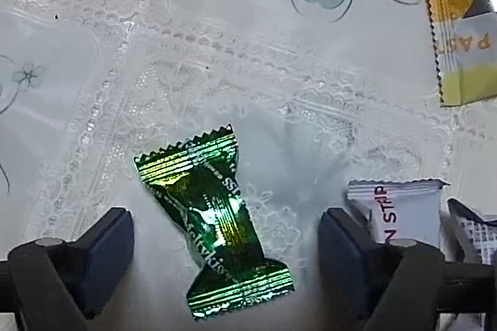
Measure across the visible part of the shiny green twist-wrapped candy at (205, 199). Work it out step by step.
Physical size ≈ 5.7 cm
Edge pixels: (184, 142), (246, 307)
Size in the image = √((246 − 184)² + (307 − 142)²) = 176 px
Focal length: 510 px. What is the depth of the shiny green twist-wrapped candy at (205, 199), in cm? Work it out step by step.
Depth = focal length × physical size ÷ size in the image = 510 × 5.7 ÷ 176 = 16.5 cm
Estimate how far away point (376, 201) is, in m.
0.155
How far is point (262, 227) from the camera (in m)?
0.164
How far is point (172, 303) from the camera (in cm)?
15.6
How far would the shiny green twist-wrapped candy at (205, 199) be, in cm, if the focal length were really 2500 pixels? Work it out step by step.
Depth = focal length × physical size ÷ size in the image = 2500 × 5.7 ÷ 176 = 81.0 cm
